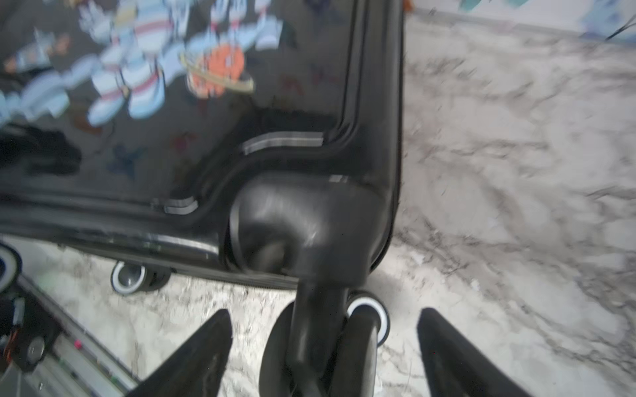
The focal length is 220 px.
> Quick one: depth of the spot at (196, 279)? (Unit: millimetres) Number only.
342
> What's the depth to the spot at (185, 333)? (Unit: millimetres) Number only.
322
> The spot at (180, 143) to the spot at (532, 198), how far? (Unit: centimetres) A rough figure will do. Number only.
40
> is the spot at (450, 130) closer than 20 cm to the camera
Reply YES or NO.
NO
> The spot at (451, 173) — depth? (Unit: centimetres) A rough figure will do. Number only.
32
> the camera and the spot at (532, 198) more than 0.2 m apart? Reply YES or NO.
YES
